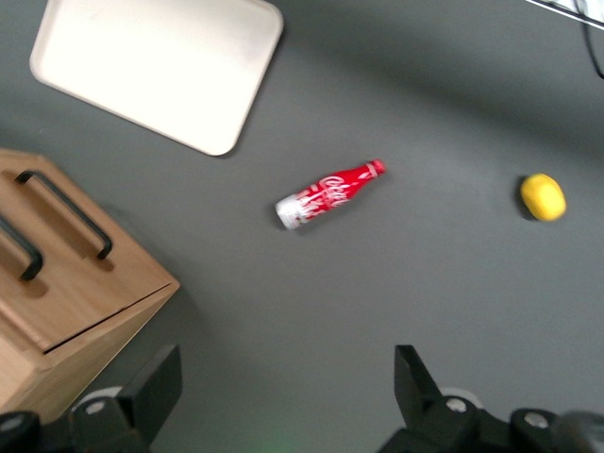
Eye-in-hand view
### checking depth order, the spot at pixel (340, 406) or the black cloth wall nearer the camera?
I don't see any black cloth wall in this image.

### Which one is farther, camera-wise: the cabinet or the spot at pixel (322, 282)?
That would be the spot at pixel (322, 282).

